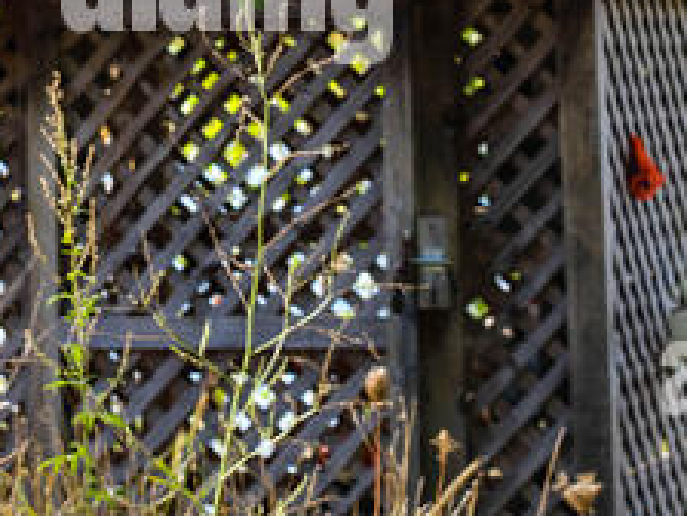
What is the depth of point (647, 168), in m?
5.53
